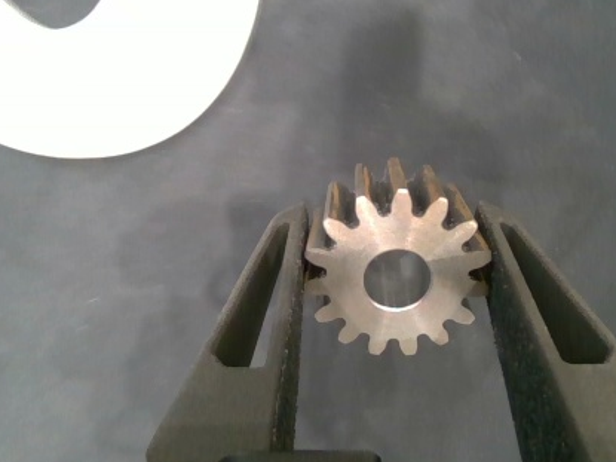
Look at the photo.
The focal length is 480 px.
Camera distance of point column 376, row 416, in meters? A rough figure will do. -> 0.23 meters
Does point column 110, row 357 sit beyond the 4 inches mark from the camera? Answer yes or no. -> Yes
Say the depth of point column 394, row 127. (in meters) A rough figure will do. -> 0.18 meters
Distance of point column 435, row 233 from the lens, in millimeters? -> 102 millimeters
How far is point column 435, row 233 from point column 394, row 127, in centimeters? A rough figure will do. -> 9 centimeters
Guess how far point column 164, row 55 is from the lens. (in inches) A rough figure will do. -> 7 inches
